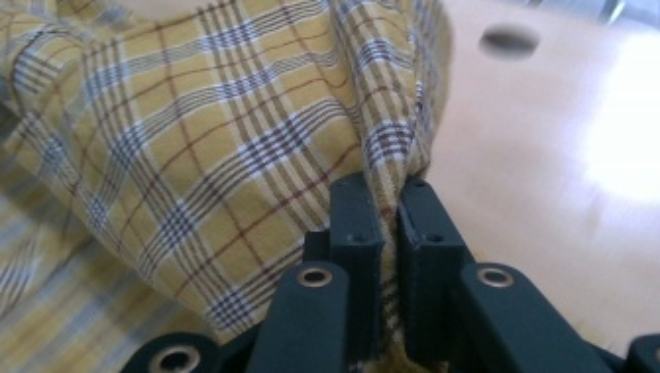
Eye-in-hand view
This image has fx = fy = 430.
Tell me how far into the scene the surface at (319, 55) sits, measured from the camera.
Roughly 16.7 cm.

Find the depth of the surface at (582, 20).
It's about 40.0 cm away.

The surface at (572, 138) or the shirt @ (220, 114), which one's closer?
The shirt @ (220, 114), I think.

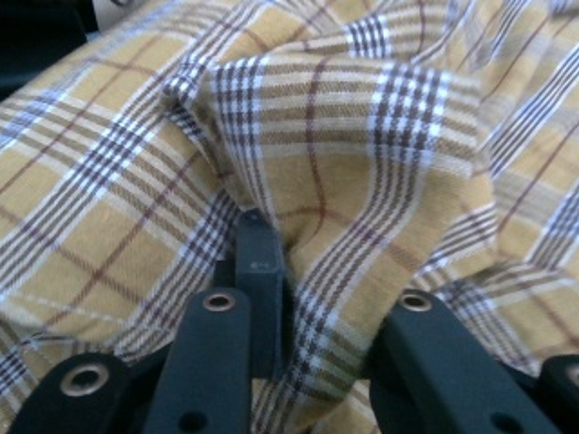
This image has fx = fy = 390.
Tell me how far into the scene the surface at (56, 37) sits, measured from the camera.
Roughly 21.6 cm.

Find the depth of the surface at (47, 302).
It's about 9.3 cm away.

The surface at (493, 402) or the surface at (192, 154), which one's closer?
The surface at (493, 402), I think.

